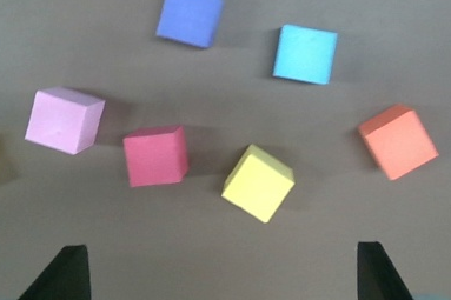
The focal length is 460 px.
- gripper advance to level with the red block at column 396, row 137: 36 cm
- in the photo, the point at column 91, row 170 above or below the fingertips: above
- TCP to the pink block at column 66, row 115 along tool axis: 37 cm
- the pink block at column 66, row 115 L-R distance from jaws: 20 cm to the left
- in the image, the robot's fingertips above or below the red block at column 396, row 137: below
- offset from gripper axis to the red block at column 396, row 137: 18 cm to the right and 4 cm down
